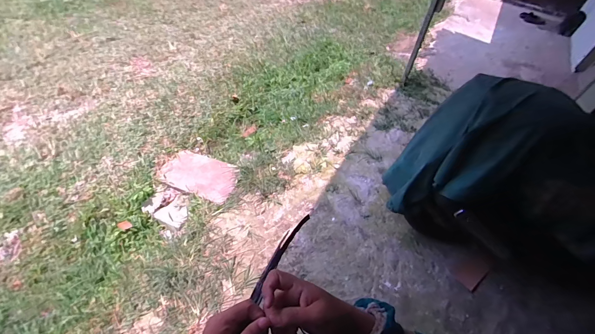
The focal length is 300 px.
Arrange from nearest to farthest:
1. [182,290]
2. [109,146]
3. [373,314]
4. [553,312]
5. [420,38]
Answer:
[373,314], [182,290], [553,312], [109,146], [420,38]

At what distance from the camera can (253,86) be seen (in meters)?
2.462

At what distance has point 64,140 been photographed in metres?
1.907

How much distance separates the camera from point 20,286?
1421 mm

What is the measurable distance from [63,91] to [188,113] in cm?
98.0

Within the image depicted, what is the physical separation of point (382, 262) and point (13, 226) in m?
1.907

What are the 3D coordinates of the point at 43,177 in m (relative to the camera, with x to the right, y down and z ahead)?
(-1.462, 0.060, 1.739)

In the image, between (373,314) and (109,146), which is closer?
(373,314)

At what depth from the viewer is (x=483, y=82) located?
3.824ft

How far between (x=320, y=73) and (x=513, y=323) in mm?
2204

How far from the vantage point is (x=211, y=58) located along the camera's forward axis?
2.610m

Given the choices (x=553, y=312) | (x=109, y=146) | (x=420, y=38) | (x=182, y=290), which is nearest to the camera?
(x=182, y=290)

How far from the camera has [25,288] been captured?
1.417m

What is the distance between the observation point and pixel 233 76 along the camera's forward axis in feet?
8.176

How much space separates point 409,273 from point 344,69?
1.650 meters

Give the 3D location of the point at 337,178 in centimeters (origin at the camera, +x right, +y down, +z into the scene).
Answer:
(23.9, 7.1, 181.2)

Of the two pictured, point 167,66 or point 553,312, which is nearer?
point 553,312

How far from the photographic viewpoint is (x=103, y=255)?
1538 millimetres

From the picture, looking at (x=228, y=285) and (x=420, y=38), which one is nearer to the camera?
(x=228, y=285)

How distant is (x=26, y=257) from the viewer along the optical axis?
4.934 ft

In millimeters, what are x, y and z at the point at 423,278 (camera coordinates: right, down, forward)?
(646, 572, 1546)

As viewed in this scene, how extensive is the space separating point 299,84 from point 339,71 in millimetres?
350

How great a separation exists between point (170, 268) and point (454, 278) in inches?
56.67
